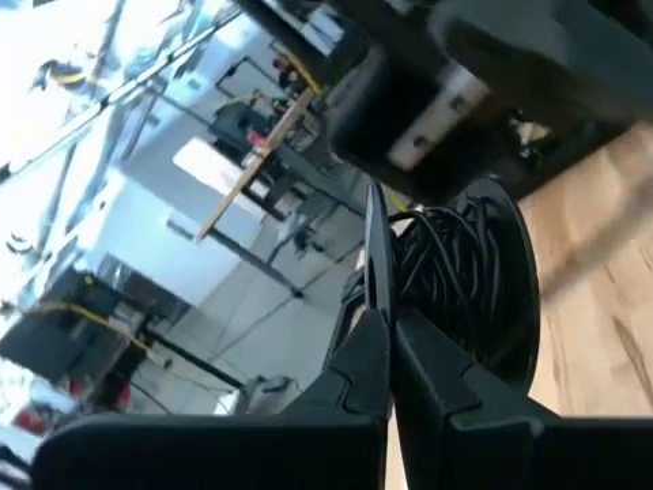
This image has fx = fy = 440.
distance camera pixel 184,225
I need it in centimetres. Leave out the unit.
503.3
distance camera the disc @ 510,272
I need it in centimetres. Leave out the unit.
13.2
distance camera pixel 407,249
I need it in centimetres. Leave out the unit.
13.4
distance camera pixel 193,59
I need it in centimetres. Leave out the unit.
499.4
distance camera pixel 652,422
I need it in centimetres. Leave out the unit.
3.3
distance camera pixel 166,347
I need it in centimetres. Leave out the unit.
291.2
